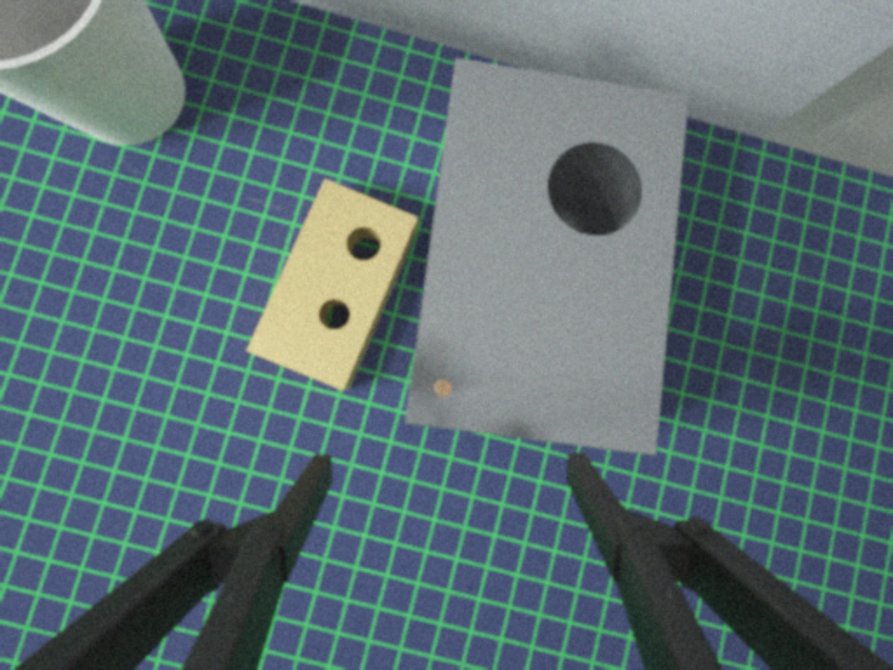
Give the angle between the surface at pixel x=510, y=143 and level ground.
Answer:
0 deg.
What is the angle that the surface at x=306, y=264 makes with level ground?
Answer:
0 deg.
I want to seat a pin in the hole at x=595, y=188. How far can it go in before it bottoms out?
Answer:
6 cm.
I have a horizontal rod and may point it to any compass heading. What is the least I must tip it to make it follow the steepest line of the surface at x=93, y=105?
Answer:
81 deg.
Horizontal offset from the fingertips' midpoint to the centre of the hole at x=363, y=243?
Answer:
10 cm.
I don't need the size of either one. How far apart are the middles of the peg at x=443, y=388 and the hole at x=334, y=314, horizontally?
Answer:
6 cm.
